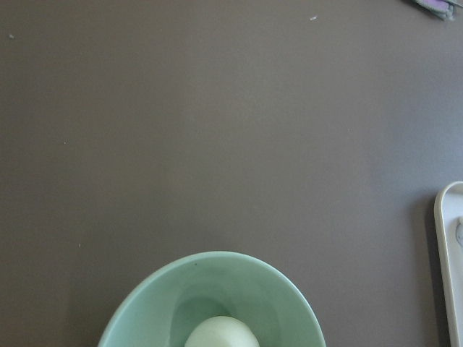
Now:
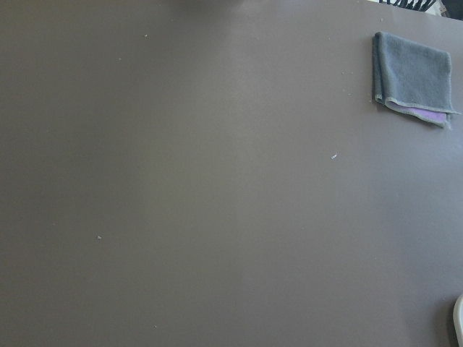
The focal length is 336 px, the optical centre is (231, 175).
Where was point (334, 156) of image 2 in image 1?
[314, 18]
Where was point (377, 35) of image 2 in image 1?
out of view
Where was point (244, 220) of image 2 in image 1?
[194, 57]
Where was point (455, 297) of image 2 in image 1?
[437, 190]
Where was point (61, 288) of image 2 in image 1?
out of view
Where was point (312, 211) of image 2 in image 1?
[279, 66]
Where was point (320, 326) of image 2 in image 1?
[271, 185]
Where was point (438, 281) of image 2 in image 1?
[420, 169]
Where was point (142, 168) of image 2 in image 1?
out of view
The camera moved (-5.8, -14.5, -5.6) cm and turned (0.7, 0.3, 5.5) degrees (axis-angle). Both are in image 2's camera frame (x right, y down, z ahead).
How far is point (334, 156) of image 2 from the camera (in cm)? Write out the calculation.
Match in image 1: (314, 18)
Lens distortion: small
With the camera's turn undone = (314, 18) rotated by (-0.7, -0.3, -5.5) degrees = (297, 16)
Disparity in y = 16 - 156 = -140 px
Pixels from centre = 16 - 175 = -159 px
Depth = (focal length * move down - pixels from centre * move ahead) / disparity = (336 * (-14.5) - (-159) * (-5.6)) / (-140) = (-4872 - 890.4) / (-140) = -5762.4 / (-140) = 41.2 cm
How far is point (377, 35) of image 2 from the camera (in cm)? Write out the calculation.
Match in image 1: out of view, so can't triangulate
Depth ~ 48.9 cm
